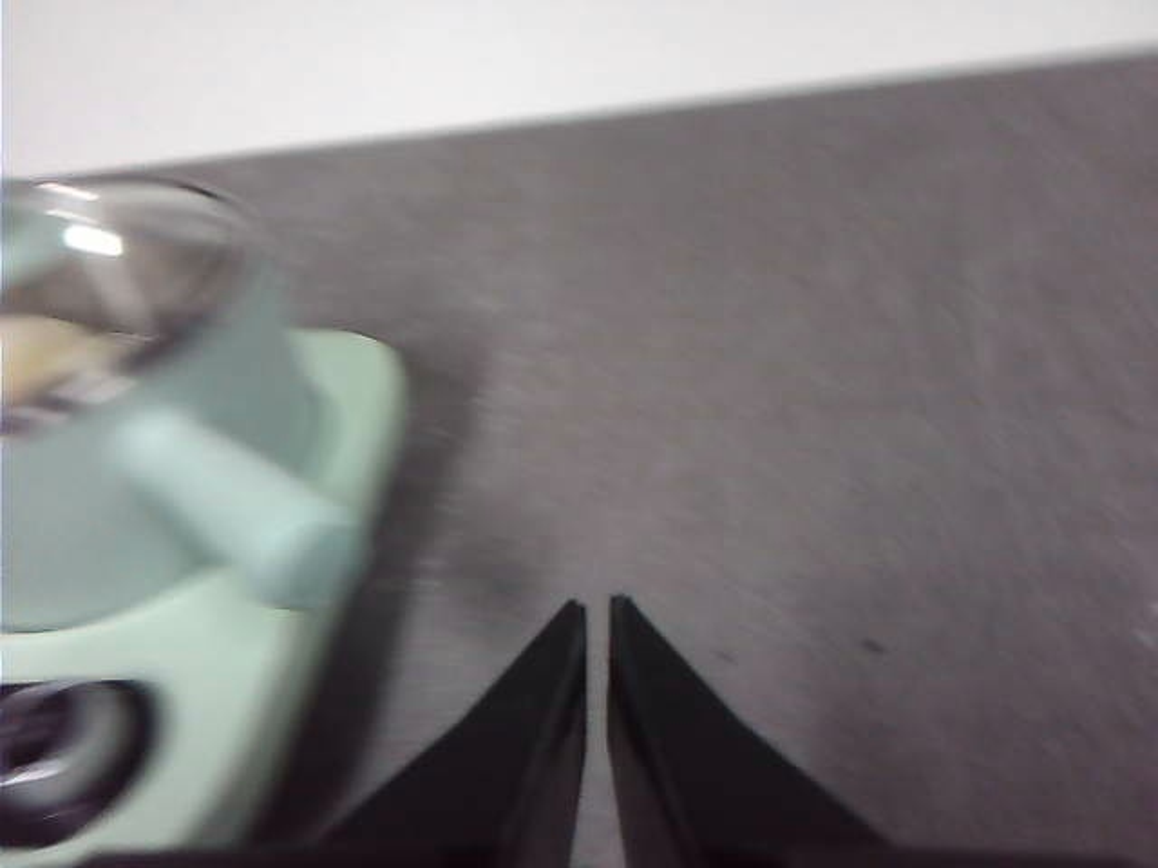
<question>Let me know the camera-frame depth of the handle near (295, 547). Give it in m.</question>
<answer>~0.207 m</answer>
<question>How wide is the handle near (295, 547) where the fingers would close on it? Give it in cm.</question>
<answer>~2.8 cm</answer>
